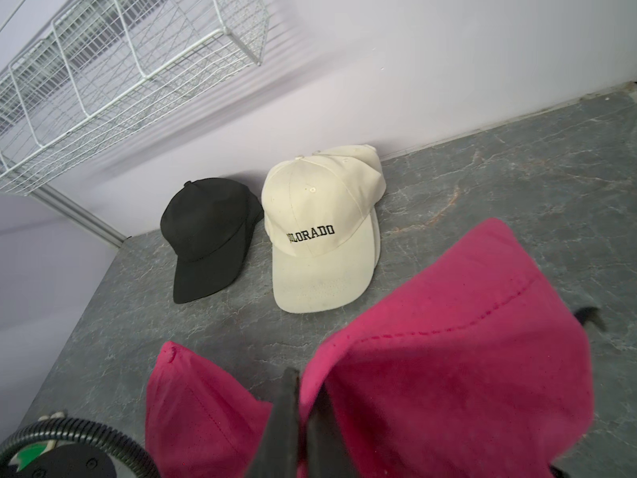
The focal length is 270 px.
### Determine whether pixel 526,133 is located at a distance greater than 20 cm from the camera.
yes

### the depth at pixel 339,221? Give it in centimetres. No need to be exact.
Depth: 37 cm.

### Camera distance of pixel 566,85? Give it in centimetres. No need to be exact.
Roughly 39 cm.

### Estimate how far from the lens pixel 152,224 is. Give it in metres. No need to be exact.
0.73 m from the camera.

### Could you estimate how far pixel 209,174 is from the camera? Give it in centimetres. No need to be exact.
Maybe 58 cm.

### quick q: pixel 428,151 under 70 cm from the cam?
yes

